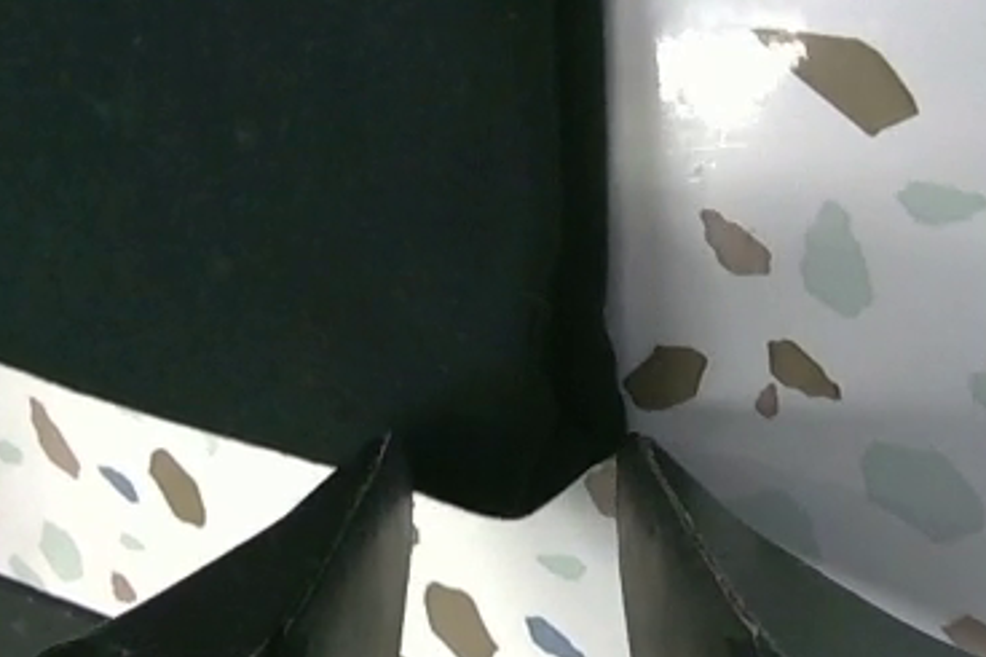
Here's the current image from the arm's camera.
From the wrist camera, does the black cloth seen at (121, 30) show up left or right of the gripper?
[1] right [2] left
2
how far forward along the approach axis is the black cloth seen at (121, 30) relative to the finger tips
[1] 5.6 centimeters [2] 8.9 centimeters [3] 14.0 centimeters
1
